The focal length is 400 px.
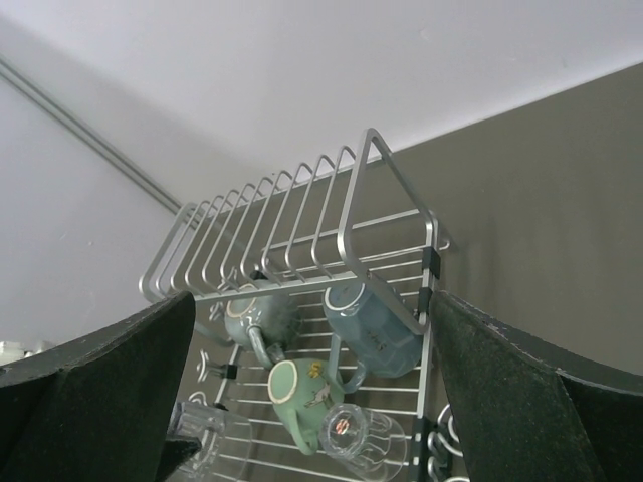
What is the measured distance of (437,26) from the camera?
0.596 m

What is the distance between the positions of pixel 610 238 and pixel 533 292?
9.9 centimetres

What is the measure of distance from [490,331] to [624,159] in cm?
51.0

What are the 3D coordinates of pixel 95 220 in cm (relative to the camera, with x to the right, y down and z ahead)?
(-53.7, -5.7, 92.9)

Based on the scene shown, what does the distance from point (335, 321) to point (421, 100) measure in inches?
19.03

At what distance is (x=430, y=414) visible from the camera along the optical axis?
16.64 inches

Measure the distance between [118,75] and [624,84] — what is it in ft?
2.914

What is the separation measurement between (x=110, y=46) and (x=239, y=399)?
0.697m

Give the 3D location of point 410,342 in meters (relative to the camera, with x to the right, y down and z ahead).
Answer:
(0.092, 0.101, 0.405)

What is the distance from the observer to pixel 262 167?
91.8cm

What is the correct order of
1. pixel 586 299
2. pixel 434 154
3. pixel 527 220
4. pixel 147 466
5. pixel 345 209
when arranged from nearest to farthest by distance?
pixel 147 466, pixel 345 209, pixel 586 299, pixel 527 220, pixel 434 154

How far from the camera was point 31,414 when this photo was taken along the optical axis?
6.4 cm

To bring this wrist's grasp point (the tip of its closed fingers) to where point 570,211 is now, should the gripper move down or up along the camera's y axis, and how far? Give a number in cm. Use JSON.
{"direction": "up", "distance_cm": 6.0}

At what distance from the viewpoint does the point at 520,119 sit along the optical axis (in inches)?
24.30

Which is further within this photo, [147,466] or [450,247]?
[450,247]

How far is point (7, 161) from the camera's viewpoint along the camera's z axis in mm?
809

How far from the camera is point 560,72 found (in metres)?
0.604

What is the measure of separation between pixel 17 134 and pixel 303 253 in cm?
67.3

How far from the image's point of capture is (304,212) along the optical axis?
820mm

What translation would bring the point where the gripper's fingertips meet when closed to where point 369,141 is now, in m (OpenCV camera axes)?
(0.049, -0.118, 0.222)

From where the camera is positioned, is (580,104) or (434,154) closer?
(580,104)

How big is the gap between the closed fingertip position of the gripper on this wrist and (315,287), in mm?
212

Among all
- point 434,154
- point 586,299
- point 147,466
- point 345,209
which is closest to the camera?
point 147,466

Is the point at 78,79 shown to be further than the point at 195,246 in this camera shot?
No

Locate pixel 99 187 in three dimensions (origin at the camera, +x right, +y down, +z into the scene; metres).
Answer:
(-0.538, -0.139, 0.949)

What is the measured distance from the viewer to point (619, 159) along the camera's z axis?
0.477m

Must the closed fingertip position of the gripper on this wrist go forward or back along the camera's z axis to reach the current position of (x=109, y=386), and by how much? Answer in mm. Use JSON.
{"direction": "back", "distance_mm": 62}
